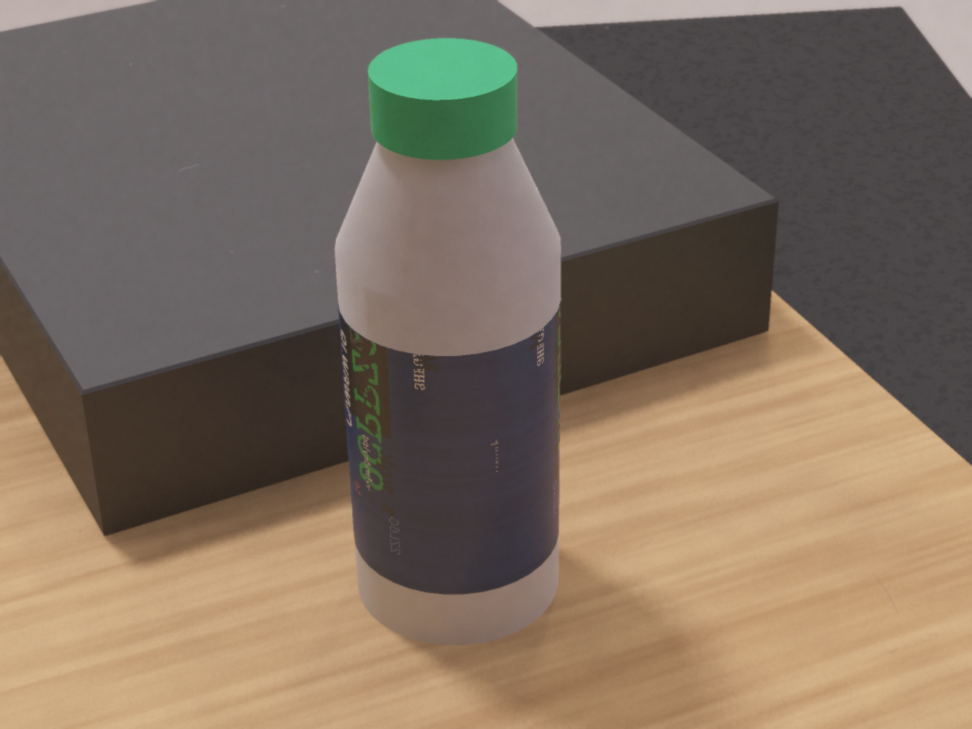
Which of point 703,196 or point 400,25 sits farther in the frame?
point 400,25

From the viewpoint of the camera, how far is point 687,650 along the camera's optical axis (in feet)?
1.404

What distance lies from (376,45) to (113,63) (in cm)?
8.4

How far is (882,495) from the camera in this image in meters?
0.476

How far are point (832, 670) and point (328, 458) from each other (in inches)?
5.59

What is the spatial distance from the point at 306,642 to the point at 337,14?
0.269 metres

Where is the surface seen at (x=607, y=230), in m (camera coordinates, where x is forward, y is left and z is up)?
(0.504, -0.033, 0.036)

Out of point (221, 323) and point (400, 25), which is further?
point (400, 25)

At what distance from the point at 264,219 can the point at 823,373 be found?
0.160m

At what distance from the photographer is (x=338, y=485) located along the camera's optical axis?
483mm

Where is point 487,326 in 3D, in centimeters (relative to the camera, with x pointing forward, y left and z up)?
(38.6, 0.0, 0.8)

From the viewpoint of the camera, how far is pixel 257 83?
0.586 m

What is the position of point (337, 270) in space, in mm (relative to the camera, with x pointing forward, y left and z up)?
(398, 31, 20)

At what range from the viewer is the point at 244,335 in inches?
18.19

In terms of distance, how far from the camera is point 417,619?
42.9 cm

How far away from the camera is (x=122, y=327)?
0.466 m

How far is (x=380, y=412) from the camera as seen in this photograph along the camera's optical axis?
0.402 metres

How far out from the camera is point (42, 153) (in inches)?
21.55

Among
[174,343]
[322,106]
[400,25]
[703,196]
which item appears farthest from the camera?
[400,25]

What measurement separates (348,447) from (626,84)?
0.301 meters

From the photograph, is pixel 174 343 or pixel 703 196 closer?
pixel 174 343

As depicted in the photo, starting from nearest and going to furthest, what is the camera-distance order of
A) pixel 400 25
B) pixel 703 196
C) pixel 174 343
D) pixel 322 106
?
1. pixel 174 343
2. pixel 703 196
3. pixel 322 106
4. pixel 400 25

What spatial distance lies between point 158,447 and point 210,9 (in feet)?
0.742
